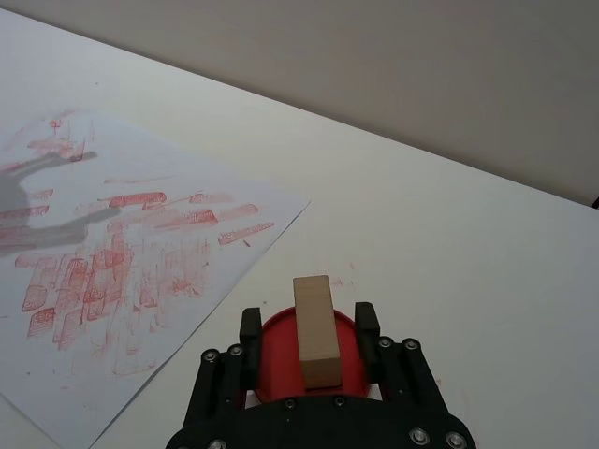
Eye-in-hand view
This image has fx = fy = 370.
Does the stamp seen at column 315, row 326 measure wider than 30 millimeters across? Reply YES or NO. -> NO
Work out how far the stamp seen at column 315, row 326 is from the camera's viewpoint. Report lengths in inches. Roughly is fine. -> The depth is 6 inches.
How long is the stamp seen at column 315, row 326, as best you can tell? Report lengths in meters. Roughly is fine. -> It measures roughly 0.05 meters.
